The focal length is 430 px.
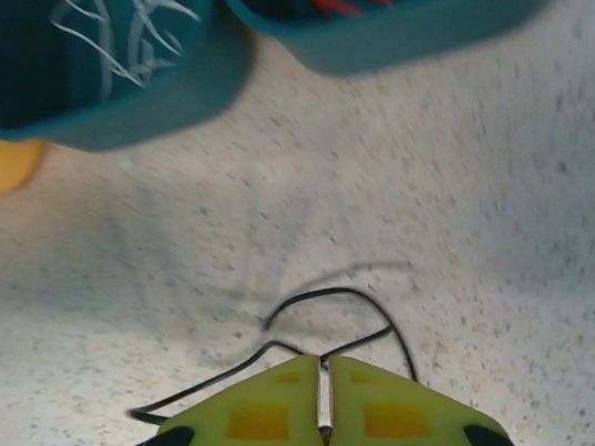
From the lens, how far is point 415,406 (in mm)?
69

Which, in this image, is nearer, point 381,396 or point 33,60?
point 381,396

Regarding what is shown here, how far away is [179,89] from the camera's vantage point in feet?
0.697

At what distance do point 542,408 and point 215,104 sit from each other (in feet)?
0.720

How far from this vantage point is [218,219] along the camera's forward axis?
0.253m

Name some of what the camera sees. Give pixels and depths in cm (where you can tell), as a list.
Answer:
- teal trays (165,106): 22.2 cm
- black cable (342,290)

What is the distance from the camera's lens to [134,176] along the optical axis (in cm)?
28.2

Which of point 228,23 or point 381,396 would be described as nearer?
point 381,396

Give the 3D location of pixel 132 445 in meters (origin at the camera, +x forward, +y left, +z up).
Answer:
(0.249, 0.093, -0.126)

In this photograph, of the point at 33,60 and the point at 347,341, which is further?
the point at 33,60

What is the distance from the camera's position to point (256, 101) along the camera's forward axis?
25.7cm

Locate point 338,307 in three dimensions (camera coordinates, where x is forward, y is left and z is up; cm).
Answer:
(21.7, -2.1, -4.3)

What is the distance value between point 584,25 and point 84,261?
31.2cm

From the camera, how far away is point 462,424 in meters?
0.062

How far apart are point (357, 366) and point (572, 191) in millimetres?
157

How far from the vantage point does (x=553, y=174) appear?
19.0 centimetres

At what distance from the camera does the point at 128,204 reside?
0.919ft

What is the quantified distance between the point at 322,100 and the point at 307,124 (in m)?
0.016
